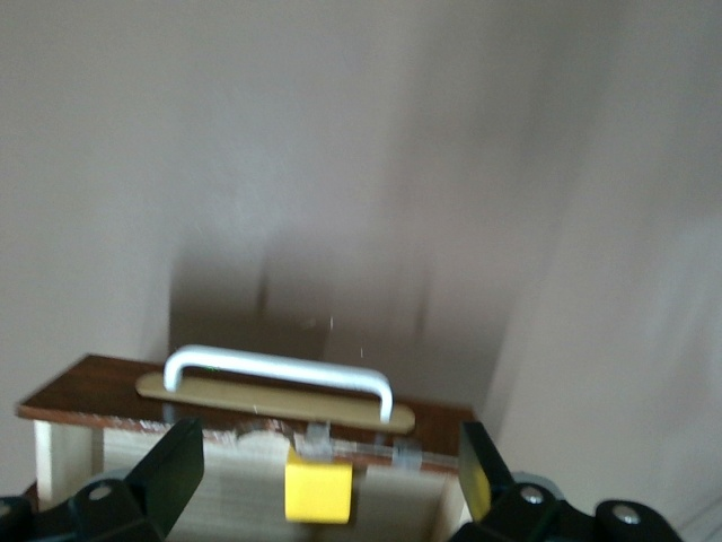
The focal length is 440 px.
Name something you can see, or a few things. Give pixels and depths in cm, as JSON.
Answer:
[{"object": "handle", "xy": [276, 368], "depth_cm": 31.1}]

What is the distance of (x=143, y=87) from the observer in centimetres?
39.7

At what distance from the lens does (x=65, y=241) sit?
439 millimetres

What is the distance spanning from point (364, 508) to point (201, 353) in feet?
0.676

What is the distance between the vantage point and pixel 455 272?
1.481 feet

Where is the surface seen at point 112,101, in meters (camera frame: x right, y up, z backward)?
(-0.233, 0.159, -0.400)

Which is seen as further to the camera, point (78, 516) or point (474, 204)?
point (474, 204)

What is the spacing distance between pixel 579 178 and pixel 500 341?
18.5 centimetres

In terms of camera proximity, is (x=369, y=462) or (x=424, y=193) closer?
(x=369, y=462)

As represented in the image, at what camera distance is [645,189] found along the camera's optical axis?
427 millimetres

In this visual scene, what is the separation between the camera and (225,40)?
1.266 ft

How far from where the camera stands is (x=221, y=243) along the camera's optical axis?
44.1 centimetres

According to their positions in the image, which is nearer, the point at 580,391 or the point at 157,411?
the point at 157,411

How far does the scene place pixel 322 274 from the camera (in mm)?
451

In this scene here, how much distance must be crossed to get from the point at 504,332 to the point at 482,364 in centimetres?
4.4

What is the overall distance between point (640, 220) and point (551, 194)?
0.097 m

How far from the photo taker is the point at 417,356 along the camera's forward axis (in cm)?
48.0

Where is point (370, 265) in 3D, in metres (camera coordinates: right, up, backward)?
(0.007, 0.007, -0.449)
